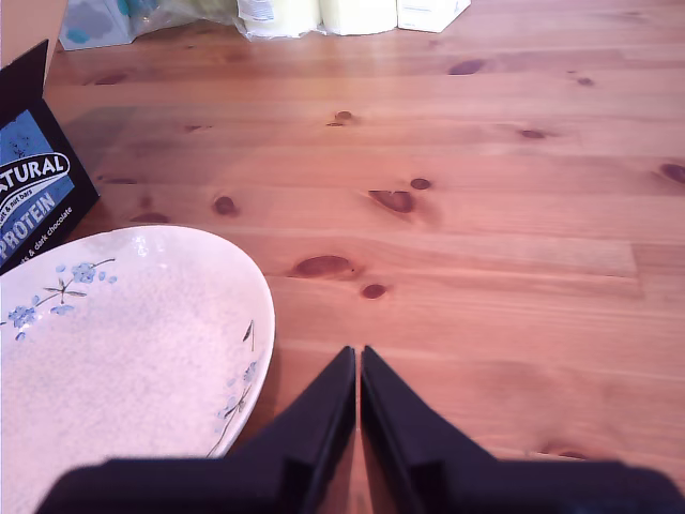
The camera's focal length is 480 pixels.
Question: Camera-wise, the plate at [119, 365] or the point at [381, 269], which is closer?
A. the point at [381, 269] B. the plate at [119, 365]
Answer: B

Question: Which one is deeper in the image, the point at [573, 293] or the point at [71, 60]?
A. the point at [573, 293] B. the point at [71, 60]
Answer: B

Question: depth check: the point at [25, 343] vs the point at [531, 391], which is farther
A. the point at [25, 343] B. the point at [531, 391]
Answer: A

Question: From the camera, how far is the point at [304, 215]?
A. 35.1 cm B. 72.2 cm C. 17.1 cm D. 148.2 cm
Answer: A

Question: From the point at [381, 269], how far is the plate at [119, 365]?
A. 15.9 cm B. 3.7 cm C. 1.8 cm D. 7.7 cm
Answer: A

